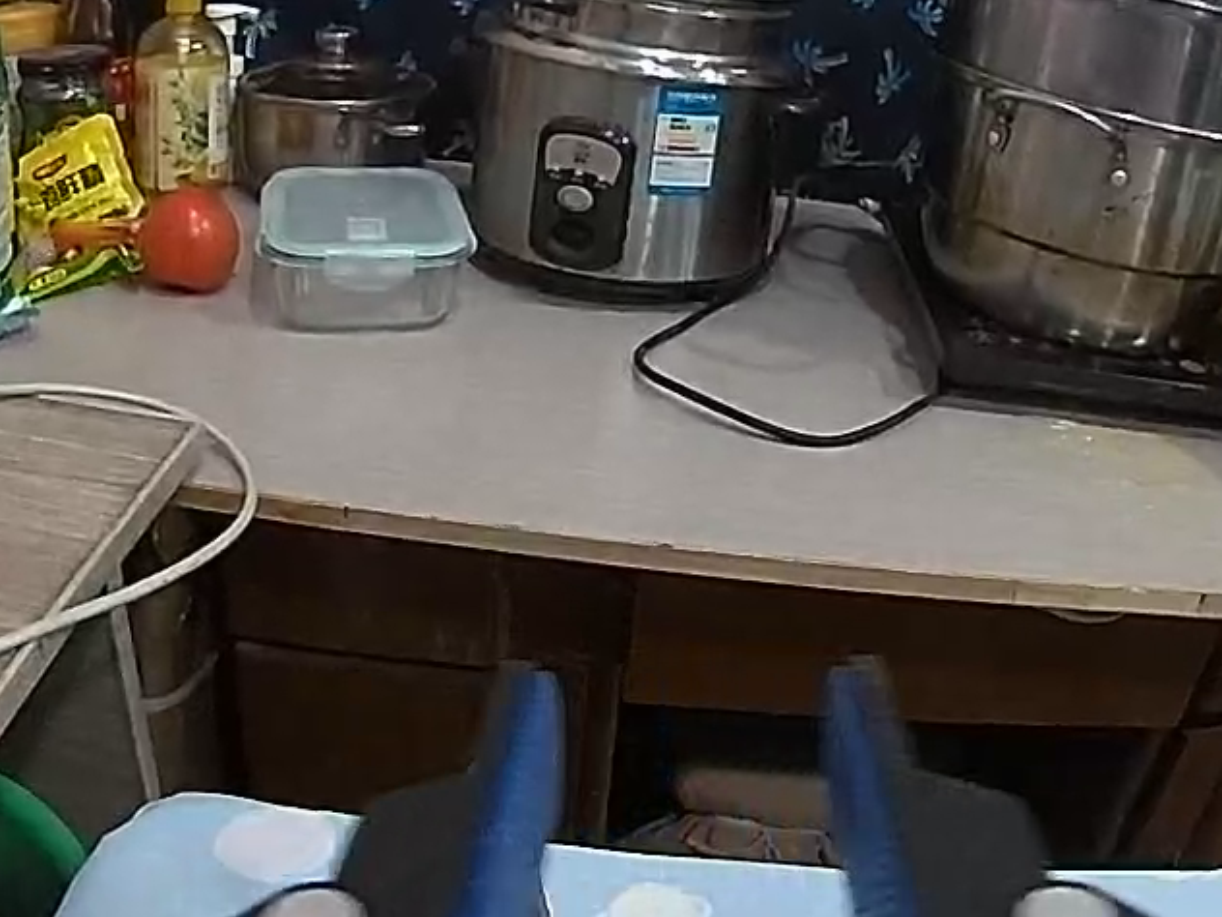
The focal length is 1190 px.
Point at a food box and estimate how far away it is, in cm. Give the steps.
Pixel: (362, 242)
Opposite edges: (252, 247), (472, 247)
Size in pixels = 472 - 252 = 220 px
True size ≈ 15.0 cm
Distance = focal length × true size / size in pixels = 1190 × 15.0 / 220 = 81.1 cm
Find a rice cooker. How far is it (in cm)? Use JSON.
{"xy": [625, 134], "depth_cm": 83.0}
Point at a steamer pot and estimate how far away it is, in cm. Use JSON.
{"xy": [1130, 91], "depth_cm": 73.5}
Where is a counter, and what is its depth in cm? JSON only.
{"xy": [878, 463], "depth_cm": 72.6}
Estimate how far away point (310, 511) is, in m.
0.607
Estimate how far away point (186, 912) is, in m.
0.395
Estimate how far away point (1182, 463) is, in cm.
78.1
